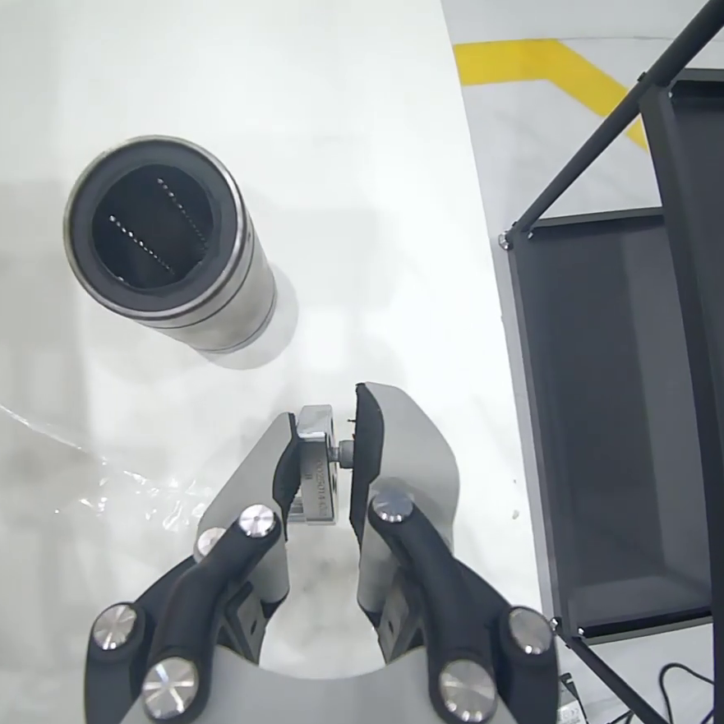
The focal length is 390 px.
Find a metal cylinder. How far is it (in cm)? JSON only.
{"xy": [159, 233], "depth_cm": 13.4}
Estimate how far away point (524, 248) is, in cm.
72.1
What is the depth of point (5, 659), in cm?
17.7
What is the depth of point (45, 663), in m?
0.18
